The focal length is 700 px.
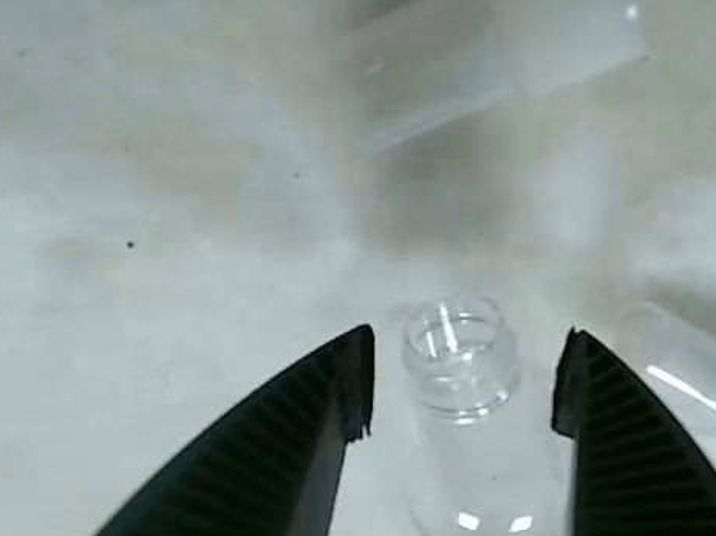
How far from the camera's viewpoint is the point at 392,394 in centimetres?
15.5

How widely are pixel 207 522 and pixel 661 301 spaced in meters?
0.097

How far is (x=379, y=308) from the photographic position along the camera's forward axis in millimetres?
145

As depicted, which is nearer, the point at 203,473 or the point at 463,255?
the point at 203,473

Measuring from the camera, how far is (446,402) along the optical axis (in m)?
0.155

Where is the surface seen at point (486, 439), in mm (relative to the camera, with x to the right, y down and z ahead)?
(30, 40, 160)

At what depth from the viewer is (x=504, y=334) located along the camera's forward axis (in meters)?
0.146

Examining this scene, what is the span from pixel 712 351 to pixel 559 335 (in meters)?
0.033

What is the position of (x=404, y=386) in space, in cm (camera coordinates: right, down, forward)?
(1.0, 2.6, 15.4)

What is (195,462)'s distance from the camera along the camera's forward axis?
0.101 m

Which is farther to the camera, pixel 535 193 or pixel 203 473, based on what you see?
pixel 535 193

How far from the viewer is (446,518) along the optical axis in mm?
172

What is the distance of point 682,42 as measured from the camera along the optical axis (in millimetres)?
114

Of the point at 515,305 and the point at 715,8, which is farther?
the point at 515,305

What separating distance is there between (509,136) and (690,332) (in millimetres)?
59

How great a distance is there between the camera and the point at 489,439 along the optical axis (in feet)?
0.525

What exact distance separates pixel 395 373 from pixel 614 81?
0.075 meters
